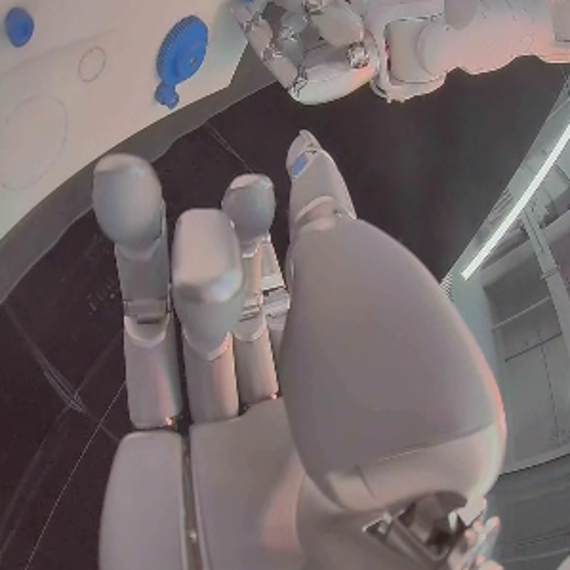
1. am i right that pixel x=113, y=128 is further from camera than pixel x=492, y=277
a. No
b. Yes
a.
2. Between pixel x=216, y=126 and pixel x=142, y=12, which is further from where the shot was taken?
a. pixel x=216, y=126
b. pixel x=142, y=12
a.
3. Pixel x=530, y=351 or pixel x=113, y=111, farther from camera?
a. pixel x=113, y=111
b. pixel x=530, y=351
b.
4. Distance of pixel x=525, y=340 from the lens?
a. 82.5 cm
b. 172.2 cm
b.
